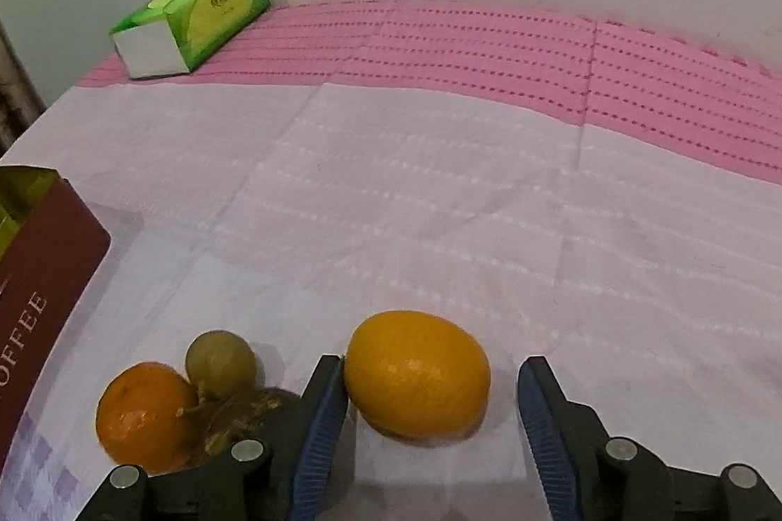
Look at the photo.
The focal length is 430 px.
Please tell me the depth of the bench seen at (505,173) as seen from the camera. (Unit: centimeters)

18.5 cm

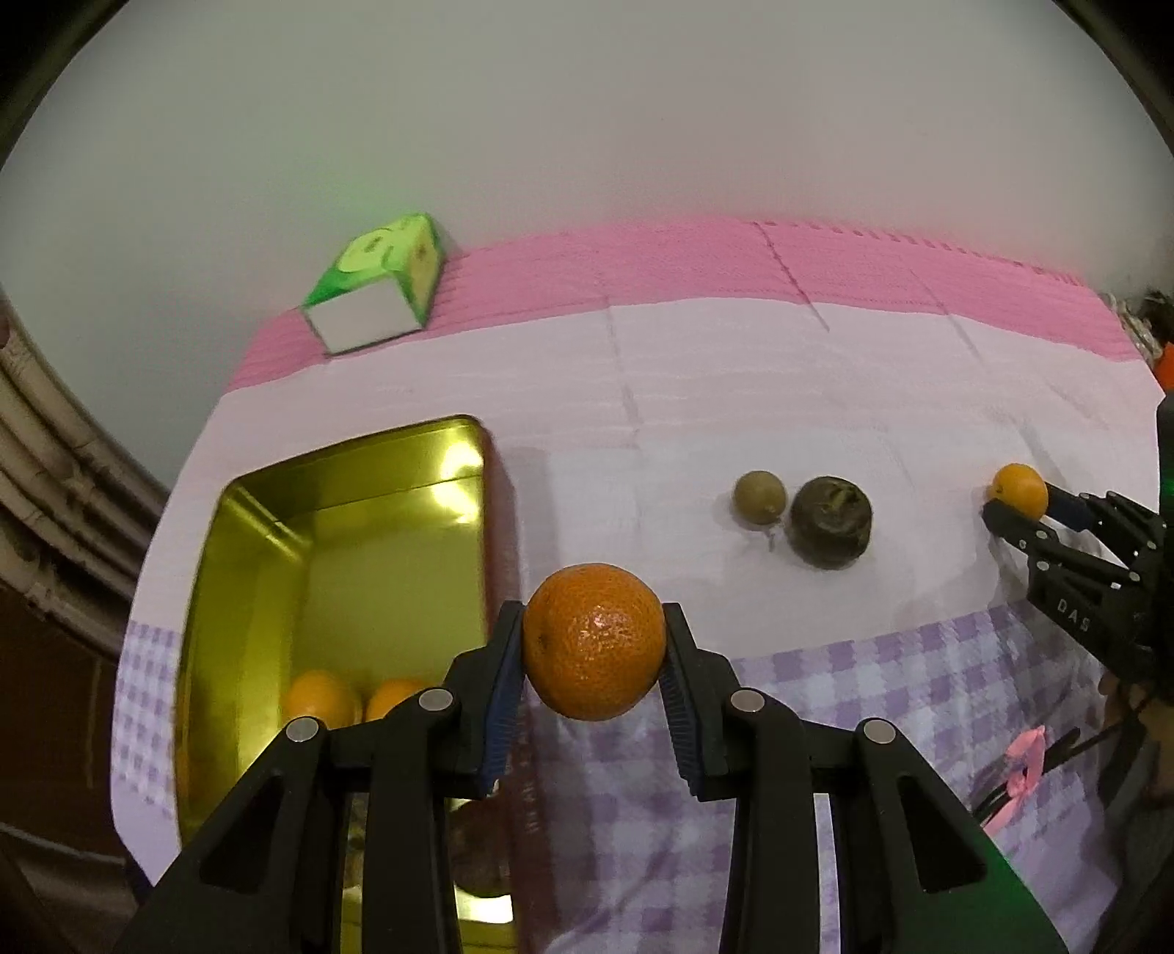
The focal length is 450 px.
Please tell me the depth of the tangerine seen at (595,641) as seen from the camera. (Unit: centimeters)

9.7 cm

